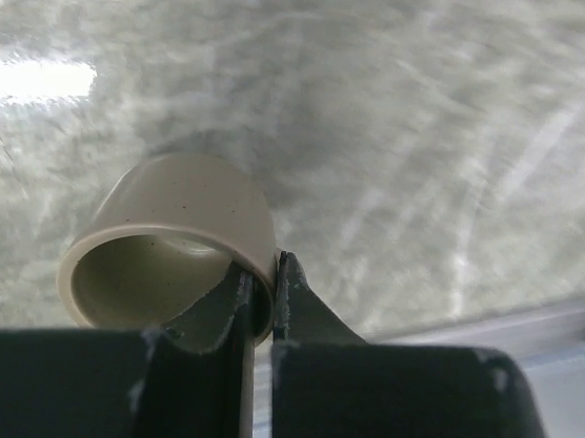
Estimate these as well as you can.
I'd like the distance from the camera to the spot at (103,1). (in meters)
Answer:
0.136 m
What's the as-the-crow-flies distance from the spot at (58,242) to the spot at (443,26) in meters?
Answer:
0.193 m
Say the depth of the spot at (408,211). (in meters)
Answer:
0.229 m
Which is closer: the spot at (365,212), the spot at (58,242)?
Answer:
the spot at (58,242)
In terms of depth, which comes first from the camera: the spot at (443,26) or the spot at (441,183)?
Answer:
the spot at (443,26)
